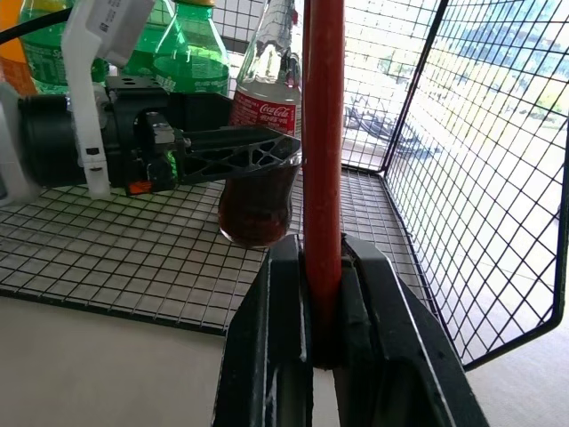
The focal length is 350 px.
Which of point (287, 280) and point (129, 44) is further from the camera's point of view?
point (129, 44)

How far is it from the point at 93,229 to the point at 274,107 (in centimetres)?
14.9

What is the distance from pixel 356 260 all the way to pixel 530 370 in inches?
8.05

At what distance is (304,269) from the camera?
0.074m

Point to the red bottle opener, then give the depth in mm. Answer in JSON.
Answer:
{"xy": [321, 132], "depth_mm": 65}

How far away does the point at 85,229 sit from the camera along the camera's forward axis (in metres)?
0.239

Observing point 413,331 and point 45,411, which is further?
point 45,411

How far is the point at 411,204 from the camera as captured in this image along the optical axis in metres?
0.345

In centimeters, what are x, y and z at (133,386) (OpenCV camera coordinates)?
(-6.7, 7.8, 15.9)

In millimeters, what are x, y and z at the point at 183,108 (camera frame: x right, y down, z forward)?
(-62, -67, 222)

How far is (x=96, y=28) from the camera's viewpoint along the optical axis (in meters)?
0.141

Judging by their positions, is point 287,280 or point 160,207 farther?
point 160,207

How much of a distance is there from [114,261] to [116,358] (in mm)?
68

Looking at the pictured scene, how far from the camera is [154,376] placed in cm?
16.5

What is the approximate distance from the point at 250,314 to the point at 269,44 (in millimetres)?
184

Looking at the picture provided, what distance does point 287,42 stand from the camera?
0.672 ft

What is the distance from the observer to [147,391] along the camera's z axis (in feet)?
0.519

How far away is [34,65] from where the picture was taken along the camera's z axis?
257 mm
